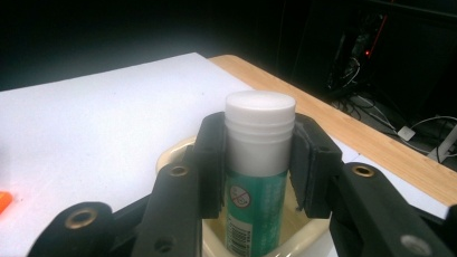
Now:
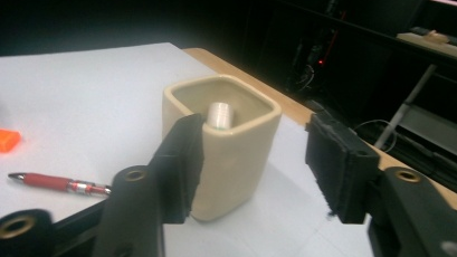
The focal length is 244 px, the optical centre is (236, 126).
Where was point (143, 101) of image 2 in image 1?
[161, 132]
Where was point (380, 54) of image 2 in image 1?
[445, 38]
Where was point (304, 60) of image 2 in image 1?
[348, 53]
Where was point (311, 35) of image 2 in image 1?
[355, 24]
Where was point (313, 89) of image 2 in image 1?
[359, 84]
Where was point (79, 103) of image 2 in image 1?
[88, 141]
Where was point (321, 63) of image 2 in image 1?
[367, 54]
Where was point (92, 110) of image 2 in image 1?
[101, 149]
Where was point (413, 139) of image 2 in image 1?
out of view
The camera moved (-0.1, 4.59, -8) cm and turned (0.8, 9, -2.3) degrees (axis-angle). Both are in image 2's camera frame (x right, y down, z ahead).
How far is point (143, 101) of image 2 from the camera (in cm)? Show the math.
In image 1: (161, 132)
Lens distortion: small
With the camera's turn undone = (161, 132) rotated by (-0.8, -9, 2.3) degrees = (116, 132)
Parallax in y = 132 − 101 = 31 px
Pixels from centre = 132 − 126 = 6 px
Depth = (focal length × move down − pixels from centre × move ahead) / parallax = (244 × 4.59 − 6 × (-8)) / 31 = (1119.96 − (-48)) / 31 = 1167.96 / 31 = 37.7 cm
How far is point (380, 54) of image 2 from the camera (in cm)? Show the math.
In image 1: (445, 38)
Lens distortion: small
With the camera's turn undone = (445, 38) rotated by (-0.8, -9, 2.3) degrees = (388, 58)
Parallax in x = 388 − 380 = 8 px, too small to triangulate
Depth by eye ≈ 138.9 cm
